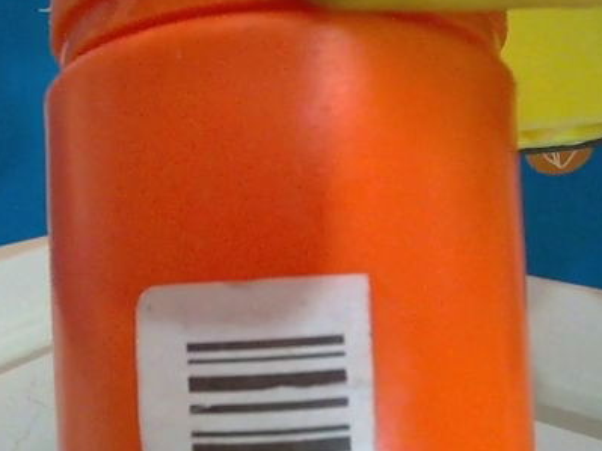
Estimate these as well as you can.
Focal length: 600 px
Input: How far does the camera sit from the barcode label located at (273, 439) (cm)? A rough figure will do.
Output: Approx. 5 centimeters.
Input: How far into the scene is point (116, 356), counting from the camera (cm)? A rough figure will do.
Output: Approx. 5 centimeters.
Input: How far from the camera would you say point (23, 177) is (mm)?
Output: Approx. 618 millimeters.
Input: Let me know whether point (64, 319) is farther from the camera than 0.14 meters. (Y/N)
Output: N.
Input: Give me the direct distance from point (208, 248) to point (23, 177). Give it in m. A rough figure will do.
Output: Approx. 0.63 meters.
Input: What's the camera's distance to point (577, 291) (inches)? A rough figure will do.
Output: Approx. 23 inches.
